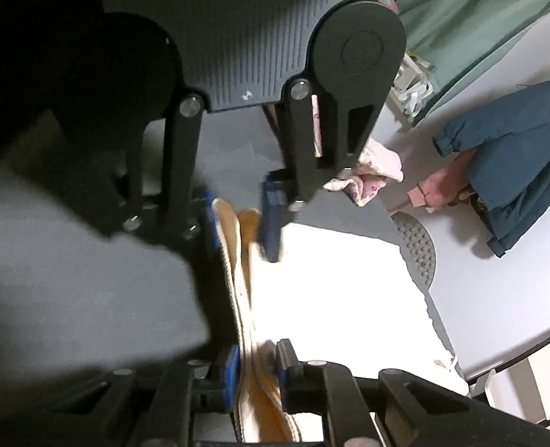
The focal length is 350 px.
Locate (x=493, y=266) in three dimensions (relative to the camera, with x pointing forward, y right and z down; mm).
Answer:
(1307, 969, 159)

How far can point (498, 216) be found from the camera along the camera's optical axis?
1167 millimetres

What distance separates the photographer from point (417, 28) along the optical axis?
1.178 metres

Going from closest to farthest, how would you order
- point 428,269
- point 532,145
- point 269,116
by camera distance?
point 269,116, point 532,145, point 428,269

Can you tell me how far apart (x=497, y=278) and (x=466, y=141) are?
673 mm

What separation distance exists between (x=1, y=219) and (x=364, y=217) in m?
0.397

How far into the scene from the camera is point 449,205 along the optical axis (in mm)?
1339

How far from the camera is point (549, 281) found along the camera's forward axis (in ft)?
3.708

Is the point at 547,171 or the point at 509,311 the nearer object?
the point at 547,171

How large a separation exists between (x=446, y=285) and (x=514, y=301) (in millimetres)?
336

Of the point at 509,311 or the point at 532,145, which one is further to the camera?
the point at 509,311

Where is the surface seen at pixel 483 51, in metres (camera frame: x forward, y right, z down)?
(1.017, 0.778, -0.672)

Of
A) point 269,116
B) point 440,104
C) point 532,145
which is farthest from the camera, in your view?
point 440,104

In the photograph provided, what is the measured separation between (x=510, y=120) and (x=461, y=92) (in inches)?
12.51

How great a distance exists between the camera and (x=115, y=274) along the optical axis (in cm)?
13.4

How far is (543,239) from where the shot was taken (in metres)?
1.172

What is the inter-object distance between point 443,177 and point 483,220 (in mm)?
286

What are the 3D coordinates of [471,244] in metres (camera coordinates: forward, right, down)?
(1.384, 0.887, 0.068)

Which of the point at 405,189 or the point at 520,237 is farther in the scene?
the point at 405,189

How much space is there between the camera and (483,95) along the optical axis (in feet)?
4.032

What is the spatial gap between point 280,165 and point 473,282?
54.68 inches

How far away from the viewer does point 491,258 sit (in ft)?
4.323

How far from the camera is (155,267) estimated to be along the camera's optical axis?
15.4cm
